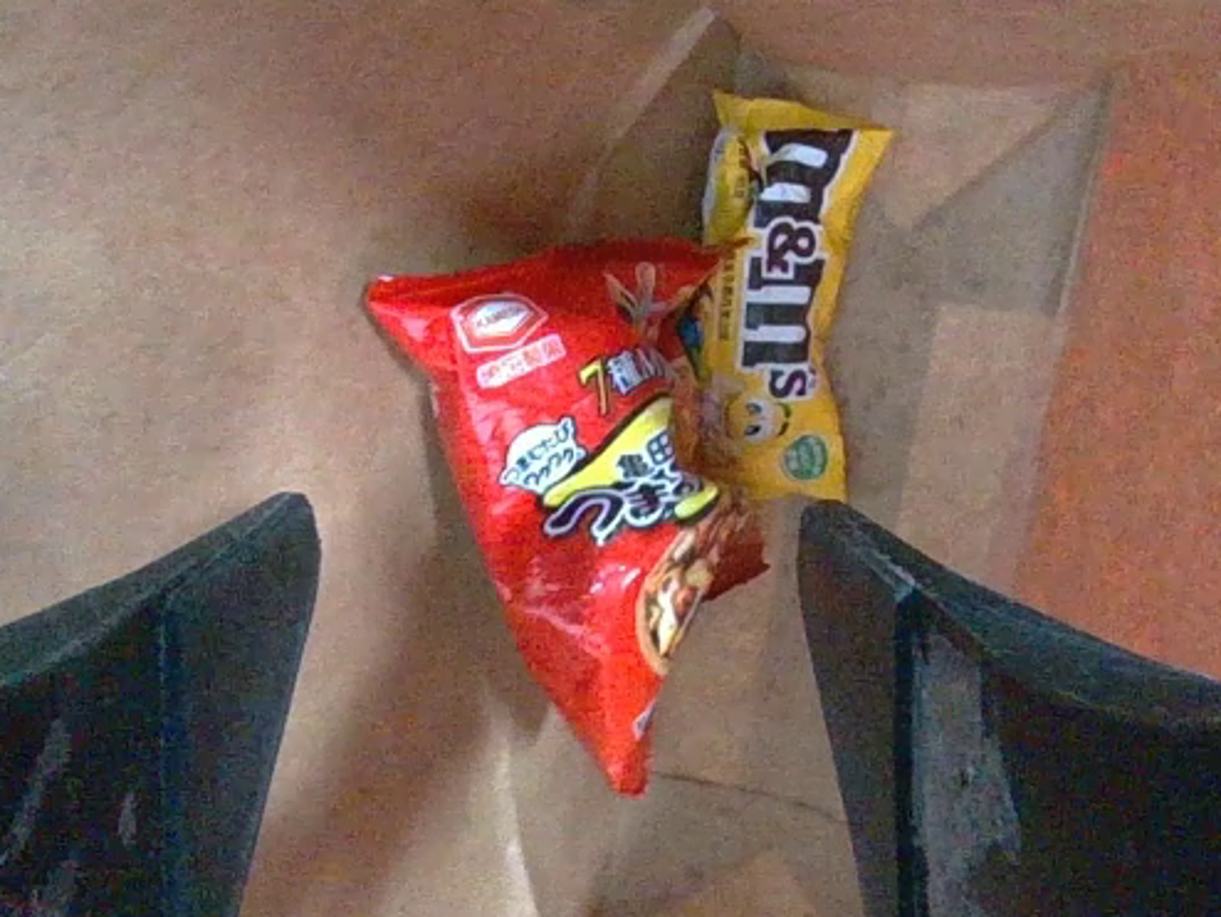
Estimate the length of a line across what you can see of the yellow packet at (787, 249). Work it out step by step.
True size ≈ 11.2 cm
Opposite edges: (759, 496), (804, 108)
Size in pixels = √((804 - 759)² + (496 - 108)²) = 391 px
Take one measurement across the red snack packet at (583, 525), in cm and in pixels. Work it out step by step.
True size ≈ 13.3 cm
Opposite edges: (537, 254), (629, 793)
Size in pixels = √((629 - 537)² + (793 - 254)²) = 547 px
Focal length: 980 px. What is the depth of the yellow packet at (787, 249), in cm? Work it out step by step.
Depth = focal length · true size / size in pixels = 980 · 11.2 / 391 = 28.1 cm
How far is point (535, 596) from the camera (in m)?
0.221
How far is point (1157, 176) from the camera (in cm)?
25.1
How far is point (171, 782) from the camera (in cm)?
9.7
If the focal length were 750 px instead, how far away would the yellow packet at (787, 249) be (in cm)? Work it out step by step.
Depth = focal length · true size / size in pixels = 750 · 11.2 / 391 = 21.5 cm
